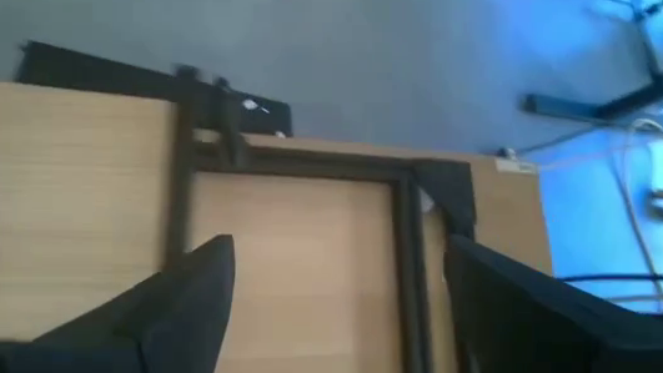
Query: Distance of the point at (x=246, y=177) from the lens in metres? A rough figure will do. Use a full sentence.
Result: The point at (x=246, y=177) has a depth from the camera of 0.35 m.
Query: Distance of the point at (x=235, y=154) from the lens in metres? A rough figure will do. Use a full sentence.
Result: The point at (x=235, y=154) has a depth from the camera of 0.32 m.
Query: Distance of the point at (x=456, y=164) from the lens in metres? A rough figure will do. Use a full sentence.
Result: The point at (x=456, y=164) has a depth from the camera of 0.38 m.
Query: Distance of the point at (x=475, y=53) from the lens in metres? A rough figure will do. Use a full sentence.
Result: The point at (x=475, y=53) has a depth from the camera of 1.50 m.
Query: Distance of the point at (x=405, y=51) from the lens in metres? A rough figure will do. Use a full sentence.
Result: The point at (x=405, y=51) has a depth from the camera of 1.41 m.
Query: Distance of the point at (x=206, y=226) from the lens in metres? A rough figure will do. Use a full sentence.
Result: The point at (x=206, y=226) has a depth from the camera of 0.33 m.
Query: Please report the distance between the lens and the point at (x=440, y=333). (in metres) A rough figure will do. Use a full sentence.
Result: The point at (x=440, y=333) appears at a camera distance of 0.36 m.
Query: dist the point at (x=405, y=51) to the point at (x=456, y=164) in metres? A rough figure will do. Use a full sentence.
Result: The point at (x=405, y=51) and the point at (x=456, y=164) are 1.13 m apart.
